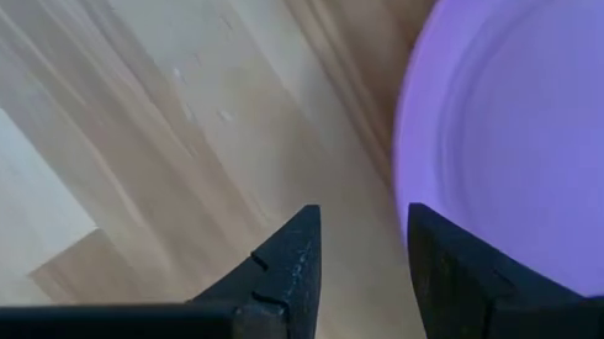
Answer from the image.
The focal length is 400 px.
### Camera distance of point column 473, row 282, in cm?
Point column 473, row 282 sits about 6.6 centimetres away.

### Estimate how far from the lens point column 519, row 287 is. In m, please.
Approximately 0.061 metres.

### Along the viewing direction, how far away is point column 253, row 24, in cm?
Somewhere near 14.7 centimetres.

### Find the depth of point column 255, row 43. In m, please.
Roughly 0.148 metres from the viewpoint.

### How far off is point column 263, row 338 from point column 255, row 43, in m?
I'd say 0.124 metres.

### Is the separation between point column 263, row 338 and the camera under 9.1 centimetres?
Yes

